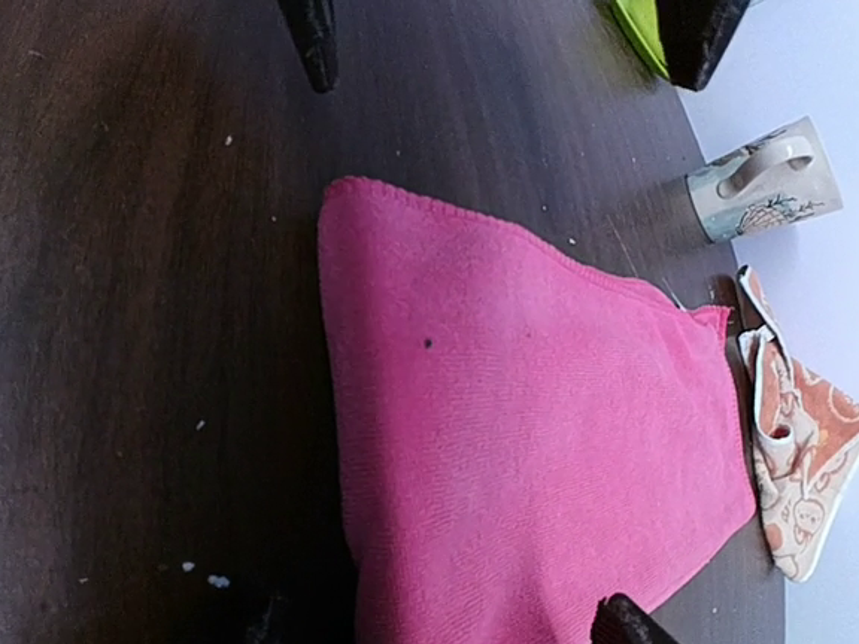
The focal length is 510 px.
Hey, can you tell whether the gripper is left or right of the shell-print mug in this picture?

Left.

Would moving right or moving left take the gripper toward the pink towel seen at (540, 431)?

Right.

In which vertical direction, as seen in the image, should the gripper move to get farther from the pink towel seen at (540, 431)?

Down.

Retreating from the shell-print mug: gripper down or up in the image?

Down.

